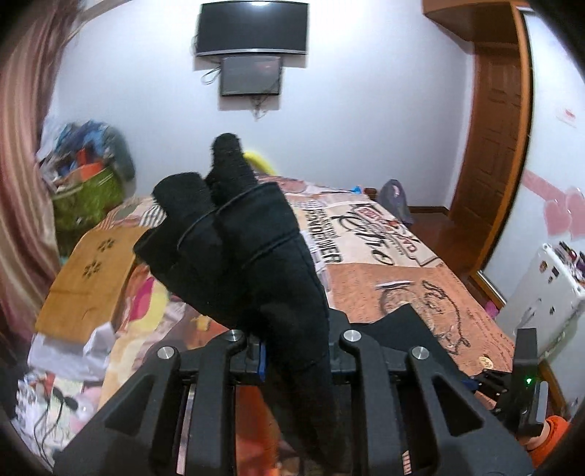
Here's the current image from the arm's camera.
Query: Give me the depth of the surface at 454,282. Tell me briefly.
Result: About 48.9 cm from the camera.
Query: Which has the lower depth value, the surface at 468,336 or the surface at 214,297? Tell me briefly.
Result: The surface at 214,297 is nearer the lens.
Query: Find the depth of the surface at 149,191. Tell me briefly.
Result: Looks like 144.2 cm.
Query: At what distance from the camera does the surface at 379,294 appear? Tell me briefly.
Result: Somewhere near 42.6 cm.
